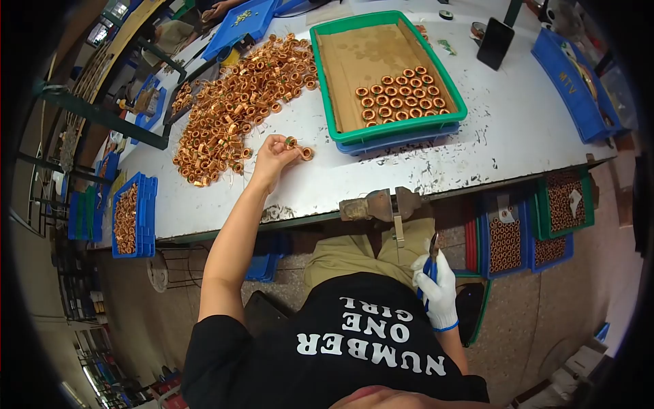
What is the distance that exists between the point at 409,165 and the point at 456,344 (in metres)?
0.38

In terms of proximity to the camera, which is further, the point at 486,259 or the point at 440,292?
the point at 486,259

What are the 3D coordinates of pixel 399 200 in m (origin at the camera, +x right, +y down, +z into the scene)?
(0.105, -0.006, 0.310)

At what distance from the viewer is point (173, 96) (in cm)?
70.1

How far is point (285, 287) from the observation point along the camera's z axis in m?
1.20

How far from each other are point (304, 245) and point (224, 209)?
2.405ft

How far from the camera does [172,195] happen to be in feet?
1.91

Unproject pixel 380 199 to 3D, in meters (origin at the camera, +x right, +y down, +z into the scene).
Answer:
(0.078, -0.008, 0.320)

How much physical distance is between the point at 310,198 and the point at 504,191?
869 millimetres

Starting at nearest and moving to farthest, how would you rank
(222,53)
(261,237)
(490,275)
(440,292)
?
(440,292) < (222,53) < (490,275) < (261,237)

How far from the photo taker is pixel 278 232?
1071 mm

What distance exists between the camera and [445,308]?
28.1 centimetres

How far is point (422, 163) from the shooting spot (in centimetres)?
39.2

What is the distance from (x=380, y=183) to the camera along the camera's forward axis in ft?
1.34

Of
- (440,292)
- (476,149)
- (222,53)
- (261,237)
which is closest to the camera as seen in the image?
(440,292)

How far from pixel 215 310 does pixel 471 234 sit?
1.07 m

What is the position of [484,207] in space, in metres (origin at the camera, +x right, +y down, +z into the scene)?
(0.704, 0.013, 0.776)

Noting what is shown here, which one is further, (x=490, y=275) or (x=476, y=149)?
(x=490, y=275)

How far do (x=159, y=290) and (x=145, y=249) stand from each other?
28.57 inches

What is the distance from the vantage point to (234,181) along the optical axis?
508mm

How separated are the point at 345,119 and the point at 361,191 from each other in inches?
5.71

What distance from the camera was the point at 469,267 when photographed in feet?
2.94
